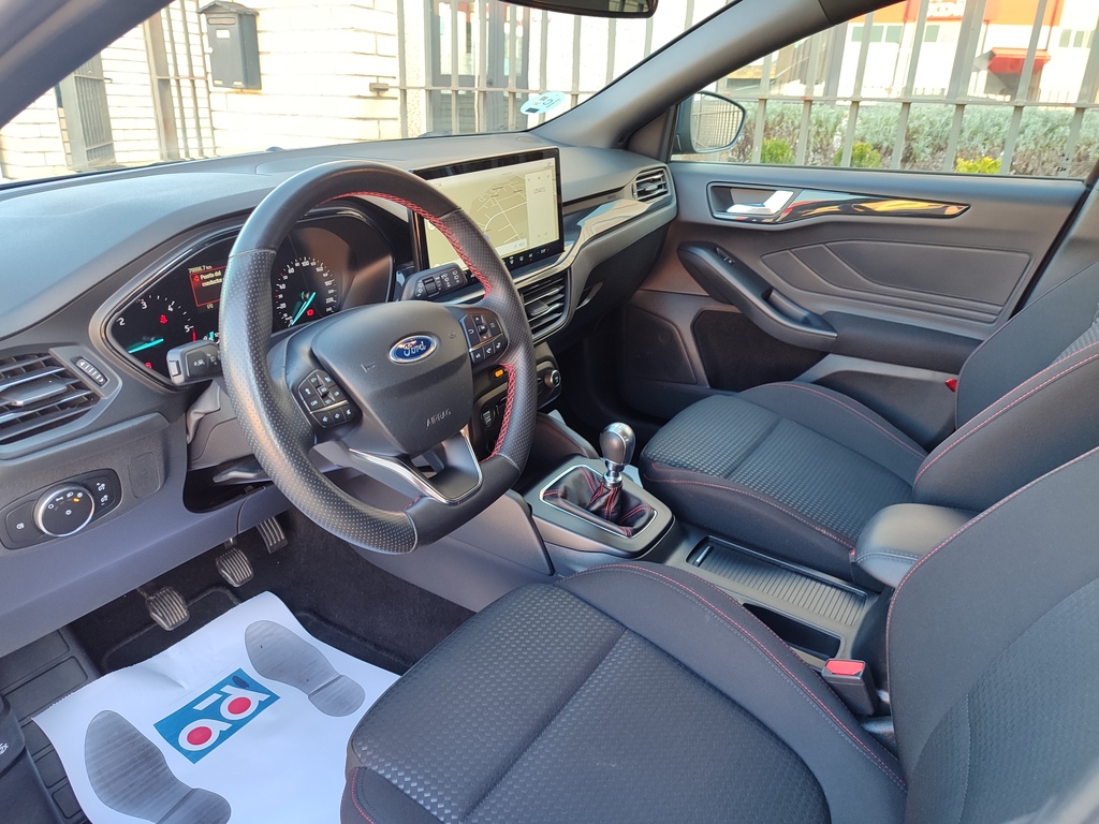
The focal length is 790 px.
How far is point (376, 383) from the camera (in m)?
0.716
